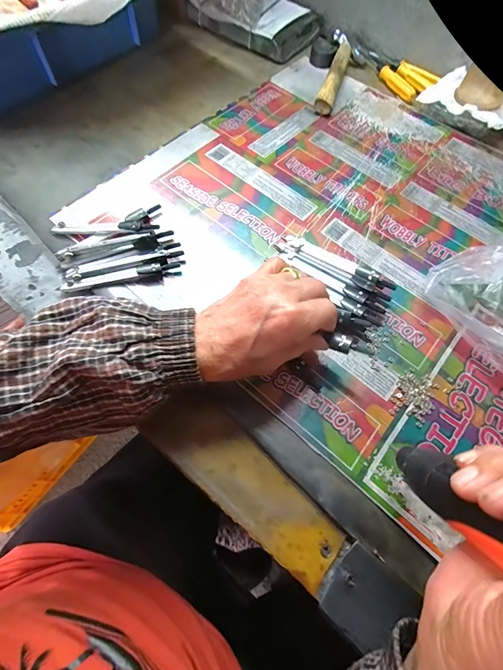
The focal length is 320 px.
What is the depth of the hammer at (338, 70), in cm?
46.3
